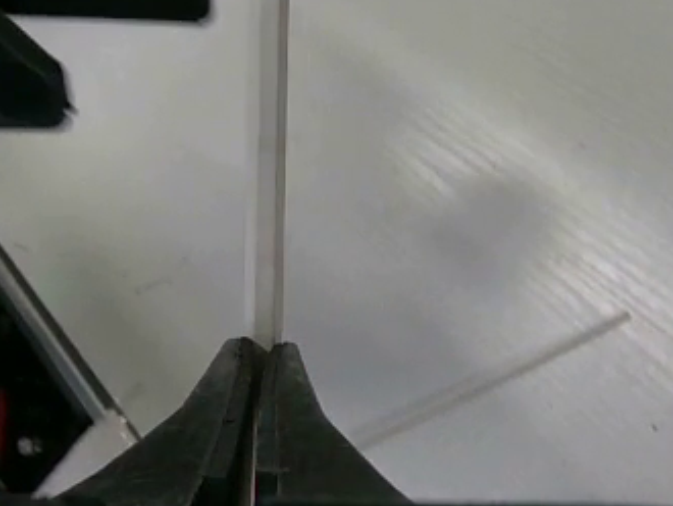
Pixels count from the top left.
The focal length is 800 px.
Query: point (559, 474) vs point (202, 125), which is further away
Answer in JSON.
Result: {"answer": "point (202, 125)"}
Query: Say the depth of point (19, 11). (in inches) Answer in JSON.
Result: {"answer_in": 9.5}
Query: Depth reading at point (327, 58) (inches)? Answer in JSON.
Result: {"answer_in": 17.4}
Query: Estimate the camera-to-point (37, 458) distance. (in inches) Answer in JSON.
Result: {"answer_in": 18.2}
